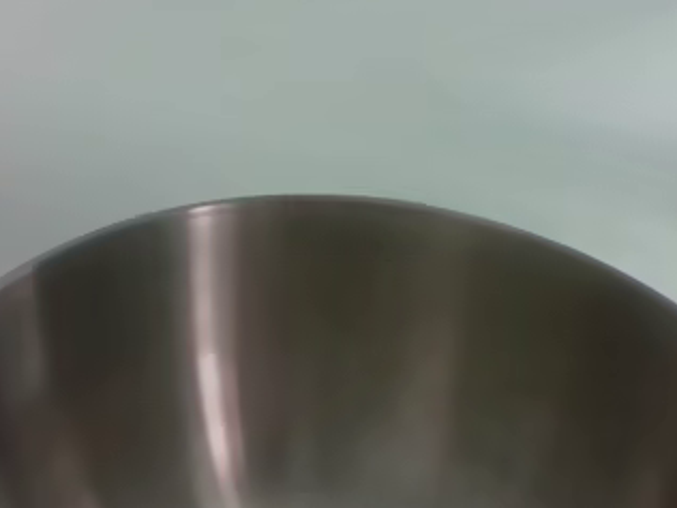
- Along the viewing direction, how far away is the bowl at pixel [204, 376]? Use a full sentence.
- From the viewpoint of this photo, the bowl at pixel [204, 376] is 38.7 centimetres away.
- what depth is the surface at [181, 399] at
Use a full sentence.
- The surface at [181, 399] sits 38.4 centimetres from the camera.
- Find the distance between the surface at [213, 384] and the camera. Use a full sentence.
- The picture puts the surface at [213, 384] at a depth of 38.9 centimetres.
